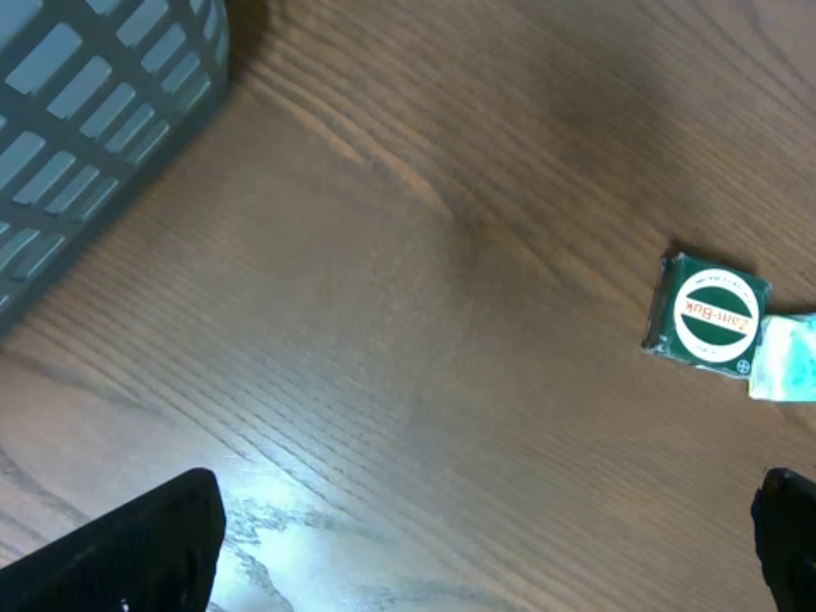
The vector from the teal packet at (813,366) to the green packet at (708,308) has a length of 0.074 metres.
